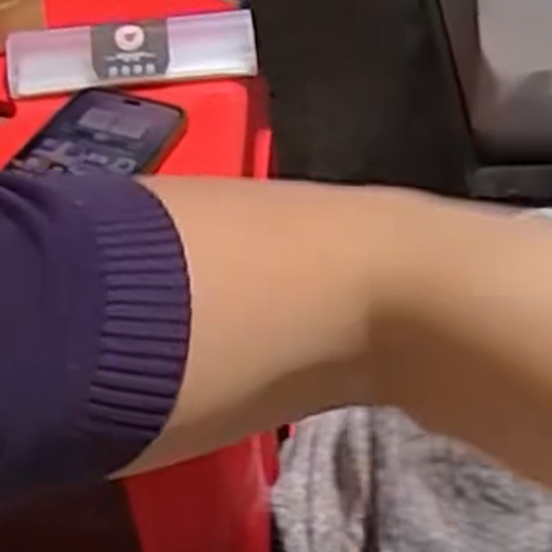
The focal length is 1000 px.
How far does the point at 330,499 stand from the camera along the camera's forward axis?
2.098 ft

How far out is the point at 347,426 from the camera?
24.87 inches

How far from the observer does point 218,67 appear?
23.53 inches

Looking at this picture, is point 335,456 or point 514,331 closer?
point 514,331

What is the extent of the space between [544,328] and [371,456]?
36.7 cm

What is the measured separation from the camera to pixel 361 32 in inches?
61.77

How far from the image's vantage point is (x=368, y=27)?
1560 mm

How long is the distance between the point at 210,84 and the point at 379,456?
240mm

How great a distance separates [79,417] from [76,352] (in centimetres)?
1.5

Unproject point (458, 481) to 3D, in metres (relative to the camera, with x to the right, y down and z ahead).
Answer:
(0.094, 0.107, 0.537)

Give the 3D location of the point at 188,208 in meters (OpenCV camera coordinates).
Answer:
(-0.023, -0.018, 0.265)

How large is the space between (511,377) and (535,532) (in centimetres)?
30.0

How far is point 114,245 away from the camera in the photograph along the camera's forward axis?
9.20 inches

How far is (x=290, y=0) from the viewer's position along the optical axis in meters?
1.585

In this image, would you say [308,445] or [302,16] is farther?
[302,16]

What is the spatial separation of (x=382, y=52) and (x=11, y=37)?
41.63 inches

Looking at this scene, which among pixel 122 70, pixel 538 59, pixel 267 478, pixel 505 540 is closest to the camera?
pixel 505 540

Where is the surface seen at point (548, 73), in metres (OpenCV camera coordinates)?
(0.251, -0.189, 0.945)

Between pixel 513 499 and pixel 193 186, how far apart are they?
1.059 feet

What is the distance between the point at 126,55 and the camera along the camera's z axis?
0.592 meters

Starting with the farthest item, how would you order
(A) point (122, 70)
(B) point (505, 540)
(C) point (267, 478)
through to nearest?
(C) point (267, 478) → (A) point (122, 70) → (B) point (505, 540)

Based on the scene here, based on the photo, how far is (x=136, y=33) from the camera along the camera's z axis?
590 mm
